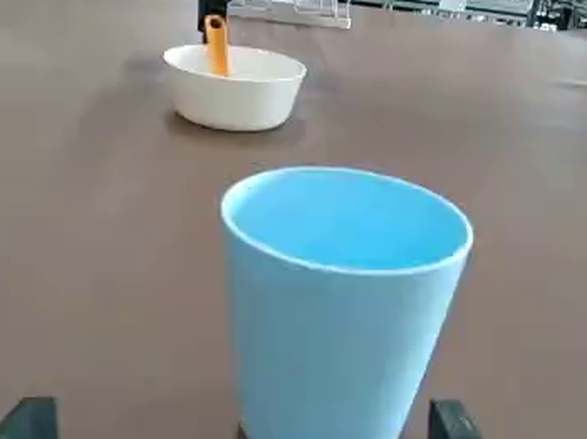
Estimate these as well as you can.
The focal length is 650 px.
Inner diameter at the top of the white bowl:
0.11 metres
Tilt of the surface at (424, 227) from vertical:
14°
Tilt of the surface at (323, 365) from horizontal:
83°
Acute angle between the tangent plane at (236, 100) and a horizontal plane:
78°
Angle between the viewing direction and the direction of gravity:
64°
